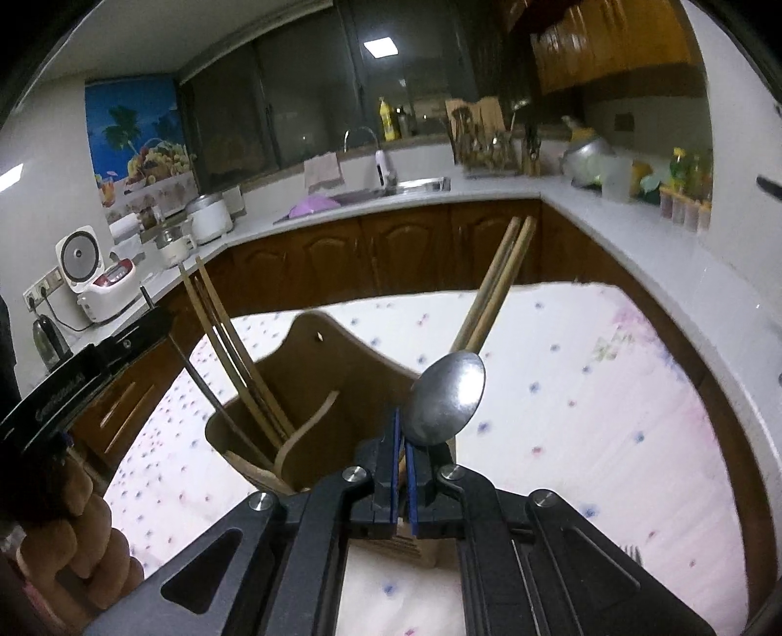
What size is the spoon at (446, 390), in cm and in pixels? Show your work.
Physical size ≈ 3.2 cm
Endpoints: (429, 446), (460, 350)
Apparent size = √((460 - 429)² + (446 - 350)²) = 101 px
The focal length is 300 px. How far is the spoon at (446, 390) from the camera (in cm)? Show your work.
Distance from the camera = focal length × physical size / apparent size = 300 × 3.2 / 101 = 9.5 cm
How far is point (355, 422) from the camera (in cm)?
18.6
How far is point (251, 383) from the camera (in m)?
0.193
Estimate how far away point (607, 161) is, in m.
0.689
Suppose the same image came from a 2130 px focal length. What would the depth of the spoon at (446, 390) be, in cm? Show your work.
Distance from the camera = focal length × physical size / apparent size = 2130 × 3.2 / 101 = 67.5 cm
